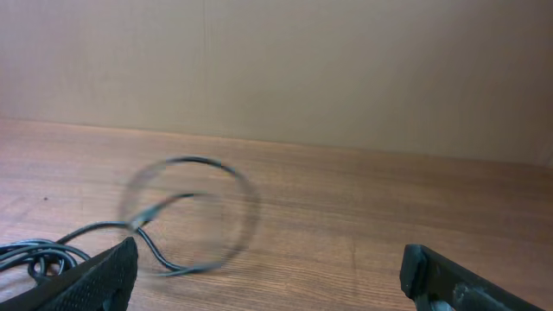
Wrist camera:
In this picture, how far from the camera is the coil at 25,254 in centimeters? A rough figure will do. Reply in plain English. The camera depth at the coil at 25,254 is 30 centimetres.
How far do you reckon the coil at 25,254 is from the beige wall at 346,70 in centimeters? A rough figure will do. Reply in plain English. The coil at 25,254 and the beige wall at 346,70 sit about 56 centimetres from each other.
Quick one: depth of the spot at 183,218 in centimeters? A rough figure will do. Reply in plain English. The camera depth at the spot at 183,218 is 39 centimetres.
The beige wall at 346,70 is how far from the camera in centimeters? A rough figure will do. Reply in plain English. The depth of the beige wall at 346,70 is 56 centimetres.
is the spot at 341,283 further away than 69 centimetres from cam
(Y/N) N
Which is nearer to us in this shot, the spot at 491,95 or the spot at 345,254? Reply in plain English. In this photo, of the spot at 491,95 and the spot at 345,254, the one closer to the camera is the spot at 345,254.
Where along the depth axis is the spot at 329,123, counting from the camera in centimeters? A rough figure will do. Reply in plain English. The z-distance from the camera to the spot at 329,123 is 61 centimetres.
